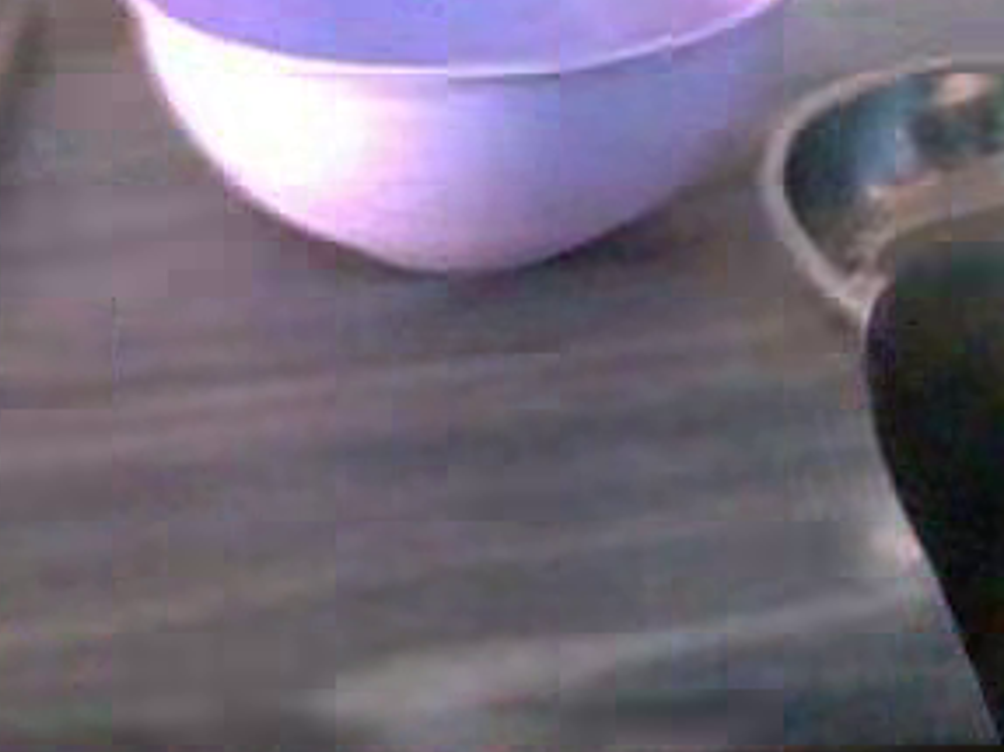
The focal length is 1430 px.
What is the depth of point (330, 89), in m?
0.245
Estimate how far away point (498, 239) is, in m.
0.268
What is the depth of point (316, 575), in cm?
22.9
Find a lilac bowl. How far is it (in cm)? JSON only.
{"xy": [362, 40], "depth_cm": 34.6}
